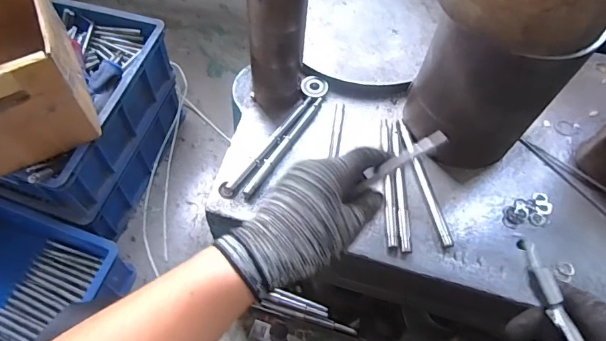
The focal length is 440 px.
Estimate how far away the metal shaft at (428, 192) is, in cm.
49.9
